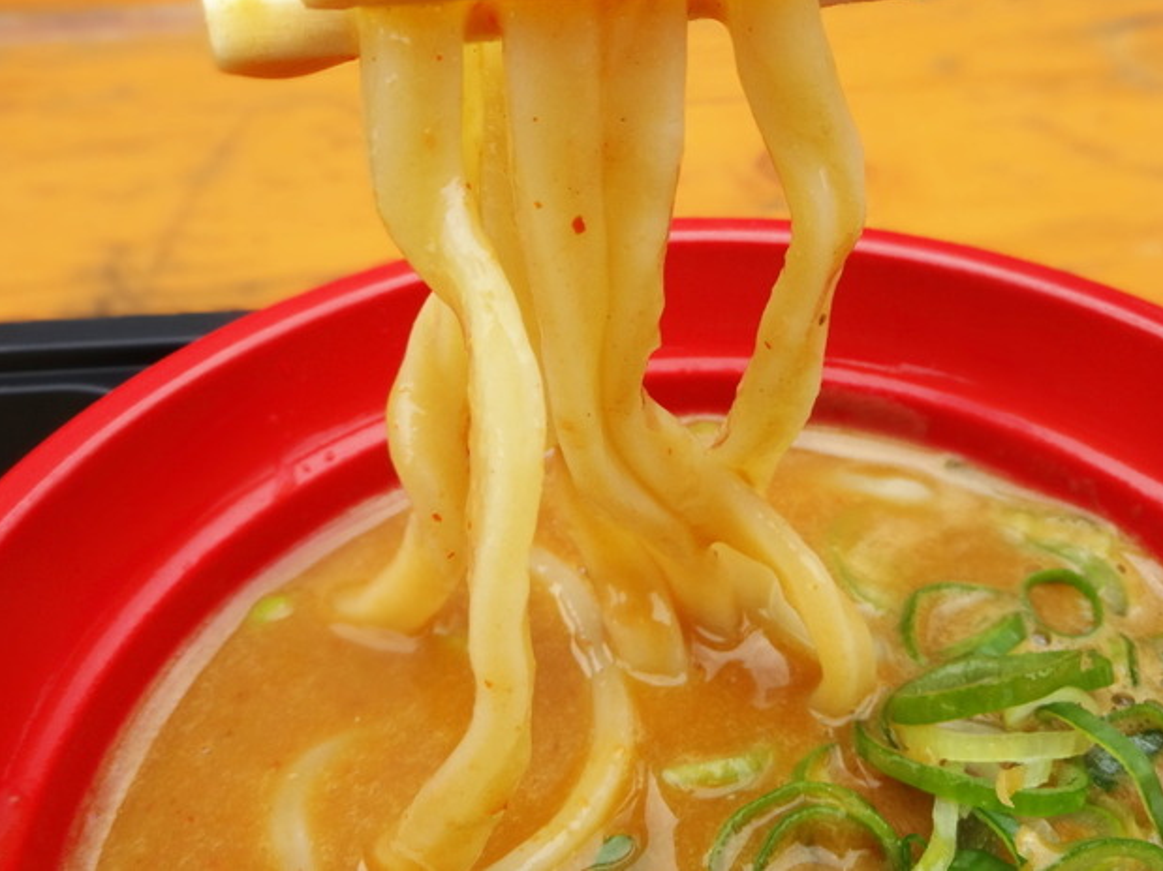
What distance is the green onion ring located at (994, 684) from the camera at?
=> About 0.164 m.
I'm curious how long the green onion ring located at (994, 684) is.
=> 0.022 m end to end.
